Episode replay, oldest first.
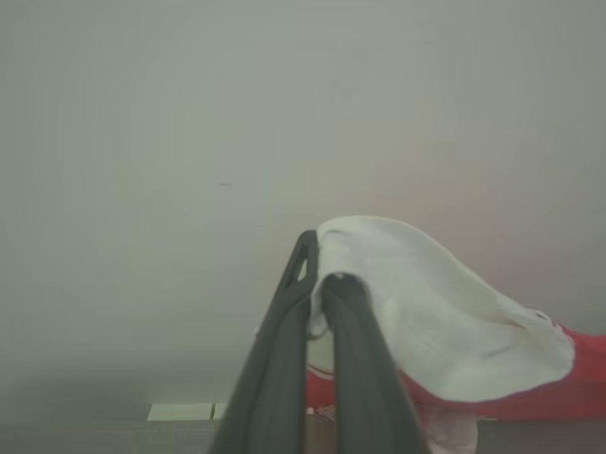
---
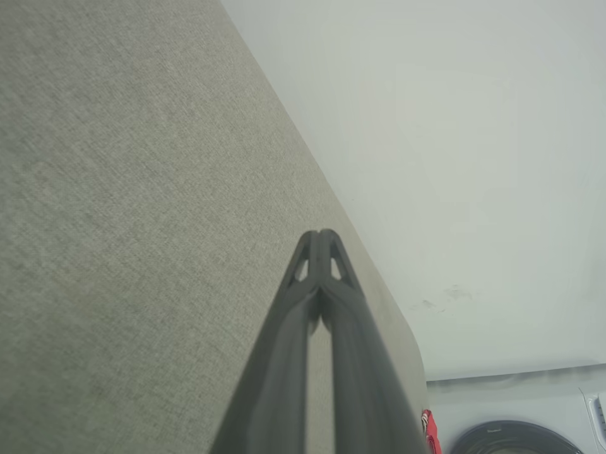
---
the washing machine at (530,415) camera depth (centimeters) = 97.0
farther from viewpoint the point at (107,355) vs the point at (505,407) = point at (505,407)
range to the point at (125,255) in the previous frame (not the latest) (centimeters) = 38.0
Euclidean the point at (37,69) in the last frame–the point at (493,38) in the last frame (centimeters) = 59.5
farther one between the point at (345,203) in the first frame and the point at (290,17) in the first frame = point at (345,203) in the first frame
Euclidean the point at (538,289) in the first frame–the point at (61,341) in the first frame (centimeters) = 63.2
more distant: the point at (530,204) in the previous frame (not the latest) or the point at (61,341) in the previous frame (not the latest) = point at (61,341) in the previous frame (not the latest)
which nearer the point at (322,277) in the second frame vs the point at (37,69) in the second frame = point at (322,277) in the second frame
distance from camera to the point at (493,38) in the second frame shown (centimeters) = 46.8
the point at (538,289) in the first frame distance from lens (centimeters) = 37.7
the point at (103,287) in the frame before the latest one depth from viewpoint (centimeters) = 40.0
